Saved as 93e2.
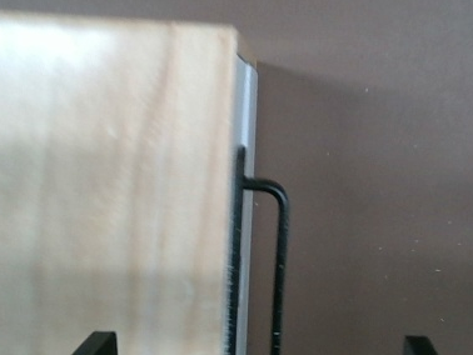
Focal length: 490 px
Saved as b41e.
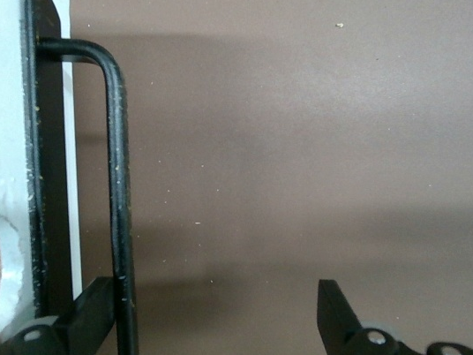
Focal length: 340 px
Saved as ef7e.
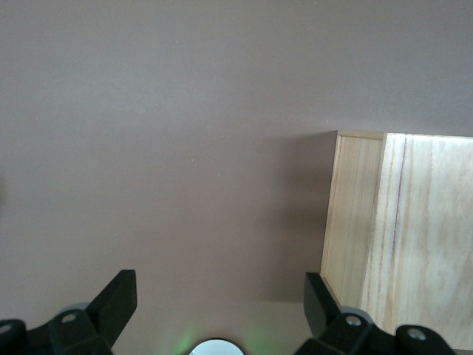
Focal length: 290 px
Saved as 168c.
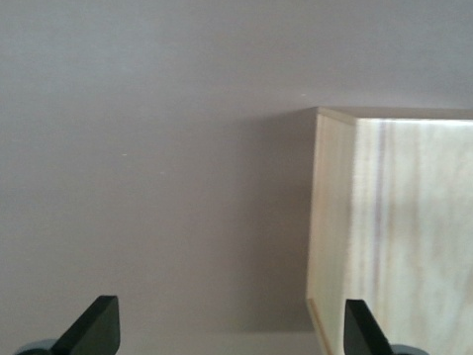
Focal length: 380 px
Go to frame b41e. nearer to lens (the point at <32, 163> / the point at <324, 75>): the point at <32, 163>
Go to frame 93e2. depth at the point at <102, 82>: 254 mm
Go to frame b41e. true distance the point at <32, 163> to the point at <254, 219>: 197 mm
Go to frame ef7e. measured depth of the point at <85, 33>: 586 mm
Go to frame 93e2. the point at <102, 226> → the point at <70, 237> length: 18 mm
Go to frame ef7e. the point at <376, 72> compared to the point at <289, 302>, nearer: the point at <376, 72>
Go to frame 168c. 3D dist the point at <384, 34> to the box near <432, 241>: 336 mm
